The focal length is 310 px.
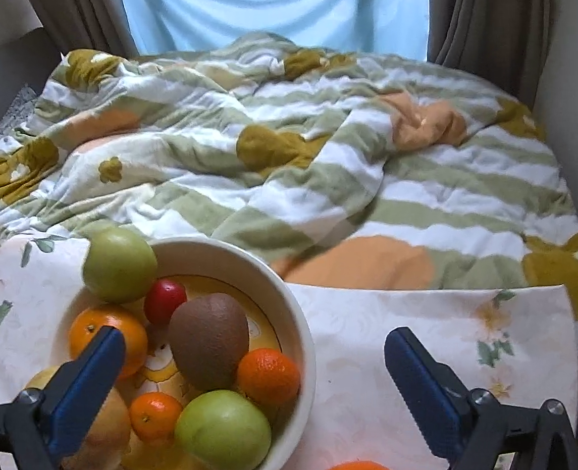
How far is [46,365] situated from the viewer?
0.196m

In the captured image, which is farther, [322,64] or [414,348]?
[322,64]

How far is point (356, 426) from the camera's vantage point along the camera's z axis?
171 millimetres

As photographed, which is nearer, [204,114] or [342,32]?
[204,114]

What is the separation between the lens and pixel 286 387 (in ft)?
0.504

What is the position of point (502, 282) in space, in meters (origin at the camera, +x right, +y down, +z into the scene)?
(0.294, 0.062, 0.347)

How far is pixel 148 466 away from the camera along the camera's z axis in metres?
0.148

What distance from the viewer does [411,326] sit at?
0.711 feet

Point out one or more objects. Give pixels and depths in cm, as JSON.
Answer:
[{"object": "big green apple", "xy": [119, 263], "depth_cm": 17.9}, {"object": "rumpled striped floral blanket", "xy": [277, 160], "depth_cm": 56.4}, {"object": "cream bowl", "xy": [305, 352], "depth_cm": 17.1}, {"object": "kiwi", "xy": [209, 341], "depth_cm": 16.8}, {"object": "smaller green apple", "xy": [224, 431], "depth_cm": 12.9}]

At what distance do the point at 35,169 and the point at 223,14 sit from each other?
985 millimetres

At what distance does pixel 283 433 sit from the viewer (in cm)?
14.8

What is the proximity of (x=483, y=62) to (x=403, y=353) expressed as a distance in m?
1.251

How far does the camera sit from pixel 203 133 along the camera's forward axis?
2.107ft

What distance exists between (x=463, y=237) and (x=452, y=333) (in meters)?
0.271

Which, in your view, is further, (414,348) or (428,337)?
(428,337)

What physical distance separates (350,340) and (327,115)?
0.578m

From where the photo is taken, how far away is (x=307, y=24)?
1.070 metres

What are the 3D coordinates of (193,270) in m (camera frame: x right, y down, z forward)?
(-0.075, 0.028, 0.235)
